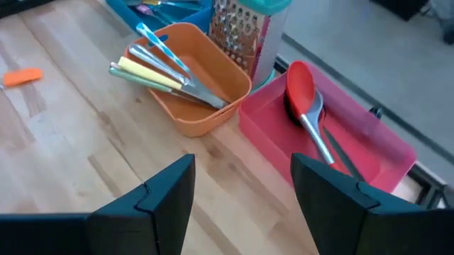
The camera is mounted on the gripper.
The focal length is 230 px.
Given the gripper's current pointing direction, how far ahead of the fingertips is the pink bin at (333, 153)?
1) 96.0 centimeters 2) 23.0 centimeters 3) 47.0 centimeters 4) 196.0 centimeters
2
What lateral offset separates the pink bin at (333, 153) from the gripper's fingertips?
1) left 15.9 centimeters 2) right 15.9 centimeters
2
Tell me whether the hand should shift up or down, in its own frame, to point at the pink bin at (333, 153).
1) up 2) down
2
